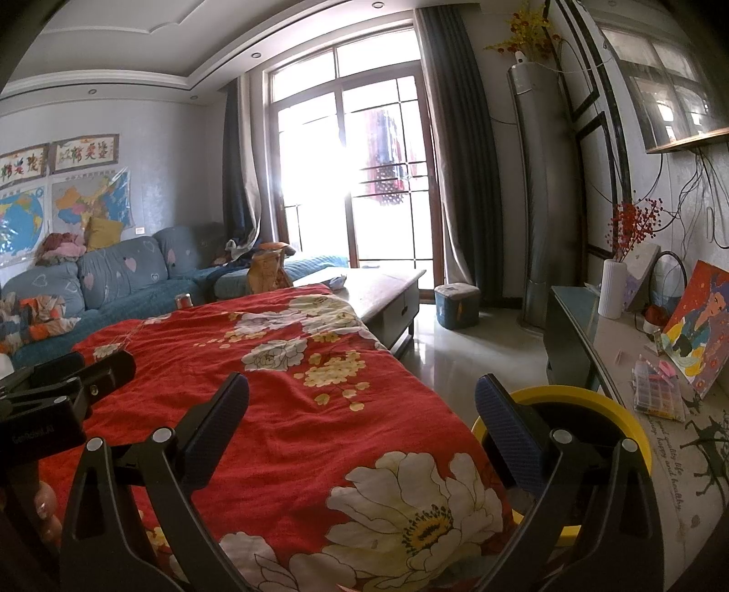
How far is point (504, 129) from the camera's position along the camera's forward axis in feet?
5.04

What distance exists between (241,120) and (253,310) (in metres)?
2.71

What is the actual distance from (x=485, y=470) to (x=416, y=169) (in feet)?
7.79

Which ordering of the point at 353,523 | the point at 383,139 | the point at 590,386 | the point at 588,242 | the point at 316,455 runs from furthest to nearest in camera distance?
the point at 383,139, the point at 588,242, the point at 590,386, the point at 316,455, the point at 353,523

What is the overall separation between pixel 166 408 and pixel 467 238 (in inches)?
75.37

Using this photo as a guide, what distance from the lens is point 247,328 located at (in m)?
0.56

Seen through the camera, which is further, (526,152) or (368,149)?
(368,149)

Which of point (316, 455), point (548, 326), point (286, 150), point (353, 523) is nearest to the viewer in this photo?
point (353, 523)

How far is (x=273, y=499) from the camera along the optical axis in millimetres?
171

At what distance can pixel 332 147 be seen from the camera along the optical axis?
7.868 feet

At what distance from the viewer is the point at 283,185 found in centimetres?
268.7

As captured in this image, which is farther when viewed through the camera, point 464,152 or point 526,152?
point 464,152

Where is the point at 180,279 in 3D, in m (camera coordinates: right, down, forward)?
(-1.603, -0.173, 2.086)

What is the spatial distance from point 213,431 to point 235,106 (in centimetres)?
334.8

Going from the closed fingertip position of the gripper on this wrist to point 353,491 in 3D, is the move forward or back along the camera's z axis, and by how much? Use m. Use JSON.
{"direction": "forward", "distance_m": 0.050}

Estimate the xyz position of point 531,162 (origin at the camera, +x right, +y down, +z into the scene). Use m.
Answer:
(1.035, -0.833, 1.332)

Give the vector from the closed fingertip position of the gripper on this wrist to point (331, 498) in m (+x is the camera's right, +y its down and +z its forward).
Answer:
(-0.024, 0.115, 0.043)

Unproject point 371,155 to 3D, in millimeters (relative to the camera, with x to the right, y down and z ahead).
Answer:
(85, -1308, 2313)

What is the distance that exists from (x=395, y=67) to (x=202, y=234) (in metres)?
2.61

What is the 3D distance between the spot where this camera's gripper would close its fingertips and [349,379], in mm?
224

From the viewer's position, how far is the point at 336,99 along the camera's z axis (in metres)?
2.15

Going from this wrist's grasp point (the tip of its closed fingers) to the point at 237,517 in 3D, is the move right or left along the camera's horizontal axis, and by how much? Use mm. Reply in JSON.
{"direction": "left", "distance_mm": 96}

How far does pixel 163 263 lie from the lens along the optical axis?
88.19 inches

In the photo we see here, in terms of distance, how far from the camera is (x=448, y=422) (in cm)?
25.1

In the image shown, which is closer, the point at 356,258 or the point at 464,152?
the point at 464,152

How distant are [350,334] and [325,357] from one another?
0.07 m

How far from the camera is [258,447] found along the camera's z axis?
237mm
